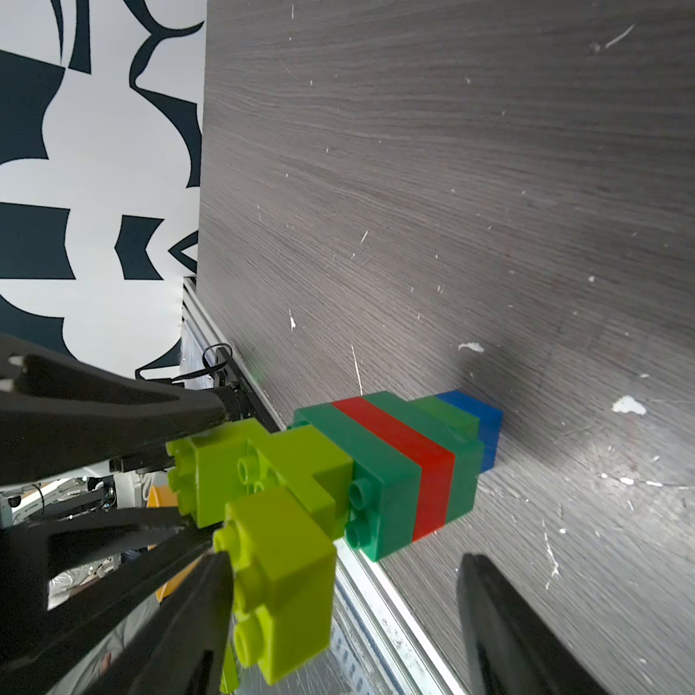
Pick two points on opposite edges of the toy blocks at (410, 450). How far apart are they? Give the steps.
Real size ≈ 6.3 cm
Endpoints: (381, 392), (446, 522)
Apparent size = sqrt((446 - 381)^2 + (522 - 392)^2) = 145 px
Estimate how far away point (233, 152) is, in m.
0.482
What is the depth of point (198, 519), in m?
0.151
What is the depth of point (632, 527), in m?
0.158
